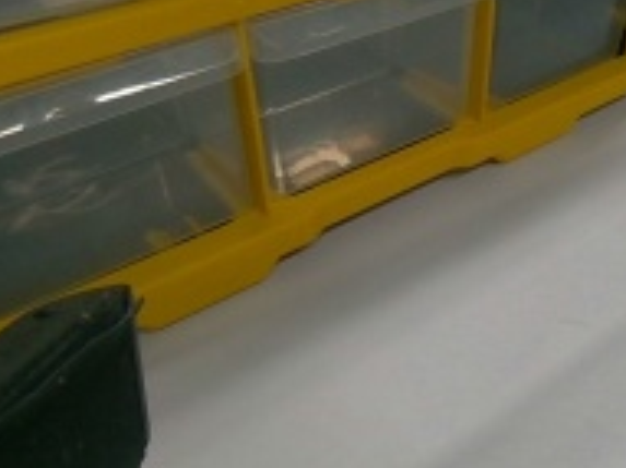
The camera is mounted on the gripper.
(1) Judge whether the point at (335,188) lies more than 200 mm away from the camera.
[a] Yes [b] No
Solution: a
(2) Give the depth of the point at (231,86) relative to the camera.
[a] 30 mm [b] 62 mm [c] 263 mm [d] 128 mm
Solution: c
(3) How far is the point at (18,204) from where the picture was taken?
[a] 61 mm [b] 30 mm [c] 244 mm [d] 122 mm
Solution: c
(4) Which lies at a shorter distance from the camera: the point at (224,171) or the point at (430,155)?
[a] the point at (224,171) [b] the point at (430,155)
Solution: a
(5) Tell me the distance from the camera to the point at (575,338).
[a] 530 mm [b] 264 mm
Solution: b
